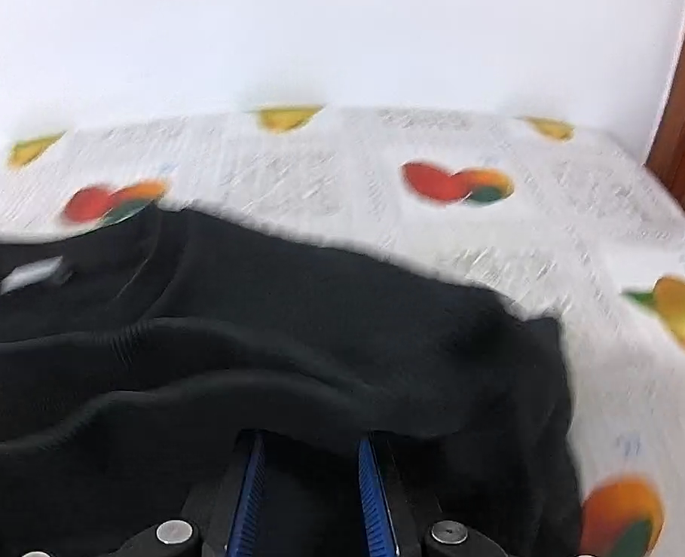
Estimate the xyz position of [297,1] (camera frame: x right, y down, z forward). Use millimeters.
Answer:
(-33, -229, 332)

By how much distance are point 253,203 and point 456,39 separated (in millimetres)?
239

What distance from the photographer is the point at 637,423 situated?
0.19 meters

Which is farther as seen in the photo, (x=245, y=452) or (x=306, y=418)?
(x=306, y=418)

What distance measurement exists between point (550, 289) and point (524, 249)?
3.5 centimetres

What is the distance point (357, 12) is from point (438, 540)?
382 millimetres

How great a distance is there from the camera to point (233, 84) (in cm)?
37.6

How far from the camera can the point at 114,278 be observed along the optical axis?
0.23m

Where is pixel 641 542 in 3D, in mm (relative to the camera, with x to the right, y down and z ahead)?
(132, 108, 146)

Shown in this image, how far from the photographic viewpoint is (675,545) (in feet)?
0.47

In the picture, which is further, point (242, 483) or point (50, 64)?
point (50, 64)

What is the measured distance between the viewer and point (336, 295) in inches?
8.09

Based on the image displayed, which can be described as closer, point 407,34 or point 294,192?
point 294,192

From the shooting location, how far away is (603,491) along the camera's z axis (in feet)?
0.54

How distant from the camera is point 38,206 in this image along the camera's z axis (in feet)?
0.97

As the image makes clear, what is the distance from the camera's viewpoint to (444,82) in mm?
393

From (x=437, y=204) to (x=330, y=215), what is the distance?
7.2 centimetres
